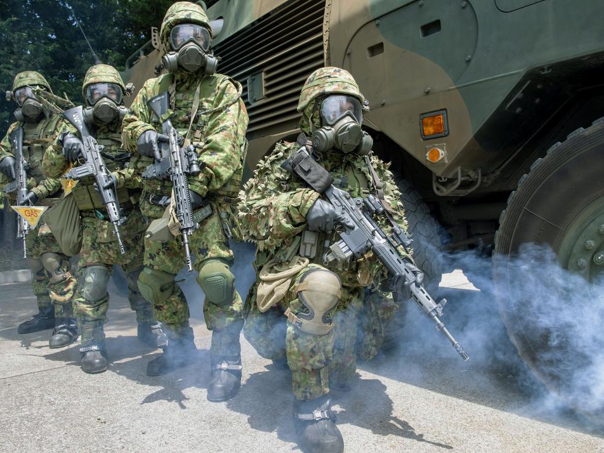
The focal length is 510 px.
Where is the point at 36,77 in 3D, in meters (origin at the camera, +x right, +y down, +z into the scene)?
(-2.39, -1.34, 4.61)

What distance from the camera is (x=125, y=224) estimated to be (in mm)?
3708

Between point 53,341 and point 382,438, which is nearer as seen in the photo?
point 382,438

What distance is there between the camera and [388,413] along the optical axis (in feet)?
8.13

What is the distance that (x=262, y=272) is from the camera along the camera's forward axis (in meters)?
2.55

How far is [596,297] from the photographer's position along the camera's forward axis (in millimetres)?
2128

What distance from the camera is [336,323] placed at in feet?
8.28

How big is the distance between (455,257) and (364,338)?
1.05m

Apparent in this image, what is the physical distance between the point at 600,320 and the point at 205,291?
194 centimetres

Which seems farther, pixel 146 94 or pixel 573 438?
pixel 146 94

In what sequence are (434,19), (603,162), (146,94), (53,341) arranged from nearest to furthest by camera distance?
(603,162), (434,19), (146,94), (53,341)

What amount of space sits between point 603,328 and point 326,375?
1211mm

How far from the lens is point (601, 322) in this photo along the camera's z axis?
7.04 ft

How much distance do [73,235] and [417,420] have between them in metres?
2.80

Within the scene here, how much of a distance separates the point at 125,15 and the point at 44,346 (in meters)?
7.02

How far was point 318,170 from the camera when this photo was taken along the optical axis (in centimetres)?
242

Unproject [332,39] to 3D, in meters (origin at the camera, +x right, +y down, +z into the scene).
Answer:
(0.19, -1.20, 3.25)

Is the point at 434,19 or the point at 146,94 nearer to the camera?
the point at 434,19

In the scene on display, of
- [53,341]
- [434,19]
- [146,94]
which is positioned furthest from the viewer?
[53,341]

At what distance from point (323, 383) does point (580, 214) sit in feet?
4.39

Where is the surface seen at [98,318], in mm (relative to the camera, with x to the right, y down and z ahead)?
(-1371, 619, 3451)

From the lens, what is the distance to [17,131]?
454cm

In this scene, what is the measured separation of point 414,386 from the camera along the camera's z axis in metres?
2.80
